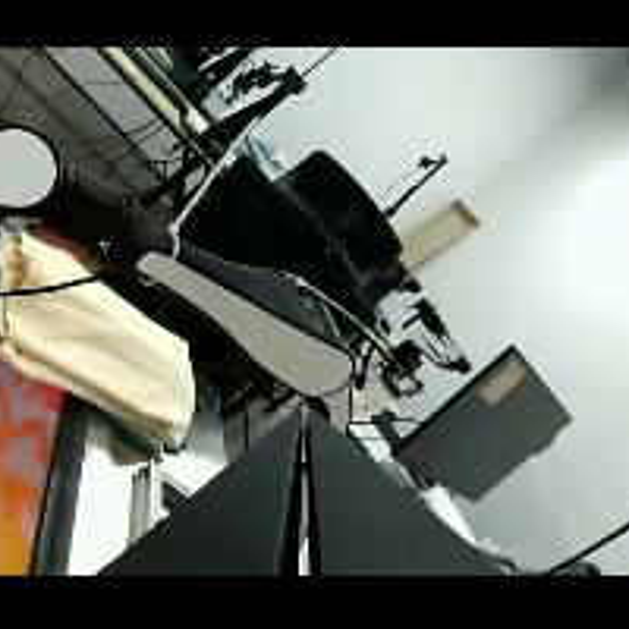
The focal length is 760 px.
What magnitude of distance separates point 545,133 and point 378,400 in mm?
3147

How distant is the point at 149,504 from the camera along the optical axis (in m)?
0.892

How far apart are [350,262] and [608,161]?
117.95 inches

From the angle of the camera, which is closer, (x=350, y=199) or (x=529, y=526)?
(x=350, y=199)

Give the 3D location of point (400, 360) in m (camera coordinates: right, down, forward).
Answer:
(0.348, 0.184, 3.042)

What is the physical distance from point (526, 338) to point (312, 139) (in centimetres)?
158.3

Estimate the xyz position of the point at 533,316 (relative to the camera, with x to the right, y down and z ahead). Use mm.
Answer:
(1108, 8, 3848)

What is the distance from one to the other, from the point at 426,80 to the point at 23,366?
3758 mm

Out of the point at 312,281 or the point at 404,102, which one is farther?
the point at 404,102

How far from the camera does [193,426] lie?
117.0 cm

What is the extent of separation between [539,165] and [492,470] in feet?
9.851

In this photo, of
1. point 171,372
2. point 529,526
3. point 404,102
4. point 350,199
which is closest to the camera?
point 171,372

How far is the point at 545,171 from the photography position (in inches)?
174.63

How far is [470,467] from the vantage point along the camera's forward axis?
6.110 ft

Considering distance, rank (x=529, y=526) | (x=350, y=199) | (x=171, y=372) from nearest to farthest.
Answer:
(x=171, y=372), (x=350, y=199), (x=529, y=526)

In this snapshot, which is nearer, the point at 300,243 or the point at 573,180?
the point at 300,243

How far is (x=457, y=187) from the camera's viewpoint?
4.620m

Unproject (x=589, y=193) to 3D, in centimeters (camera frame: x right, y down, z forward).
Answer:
(148.9, -65.6, 411.6)

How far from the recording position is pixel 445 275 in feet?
14.555

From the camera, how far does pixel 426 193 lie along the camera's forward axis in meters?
4.587

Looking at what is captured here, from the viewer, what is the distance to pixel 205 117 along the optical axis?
9.224 ft

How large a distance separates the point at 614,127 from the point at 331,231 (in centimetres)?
323.8

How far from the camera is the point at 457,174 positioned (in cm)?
457.4
